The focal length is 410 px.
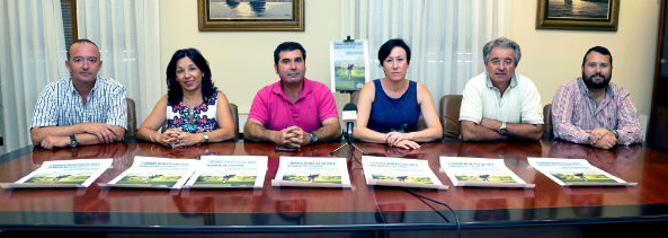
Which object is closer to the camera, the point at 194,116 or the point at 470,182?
the point at 470,182

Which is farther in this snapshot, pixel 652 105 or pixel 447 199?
pixel 652 105

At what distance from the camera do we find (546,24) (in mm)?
3817

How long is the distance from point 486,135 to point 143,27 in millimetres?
3031

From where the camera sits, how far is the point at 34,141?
2.10 m

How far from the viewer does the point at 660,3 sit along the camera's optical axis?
386cm

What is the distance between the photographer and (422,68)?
12.5ft

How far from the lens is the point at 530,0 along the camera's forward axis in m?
3.82

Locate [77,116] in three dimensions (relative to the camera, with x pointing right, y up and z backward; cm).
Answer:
(-155, 1, -245)

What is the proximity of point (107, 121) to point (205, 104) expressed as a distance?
1.90 ft

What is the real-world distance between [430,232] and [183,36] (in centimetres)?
331

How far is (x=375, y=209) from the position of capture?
1.14 meters

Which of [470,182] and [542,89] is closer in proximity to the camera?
[470,182]

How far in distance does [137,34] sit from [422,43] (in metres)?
2.57

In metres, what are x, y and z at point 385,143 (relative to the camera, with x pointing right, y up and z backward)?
(0.27, -0.13, -2.11)

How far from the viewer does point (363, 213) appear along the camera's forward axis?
1099mm

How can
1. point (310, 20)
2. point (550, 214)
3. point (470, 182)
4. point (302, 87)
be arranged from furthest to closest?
point (310, 20)
point (302, 87)
point (470, 182)
point (550, 214)

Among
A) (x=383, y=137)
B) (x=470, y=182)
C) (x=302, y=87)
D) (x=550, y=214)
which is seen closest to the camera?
(x=550, y=214)

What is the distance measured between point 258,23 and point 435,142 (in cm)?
217

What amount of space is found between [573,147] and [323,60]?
7.49ft

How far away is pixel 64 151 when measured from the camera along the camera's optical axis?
1.87m

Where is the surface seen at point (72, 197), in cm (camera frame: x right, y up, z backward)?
(-76, -23, -119)

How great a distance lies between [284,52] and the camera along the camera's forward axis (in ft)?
8.01
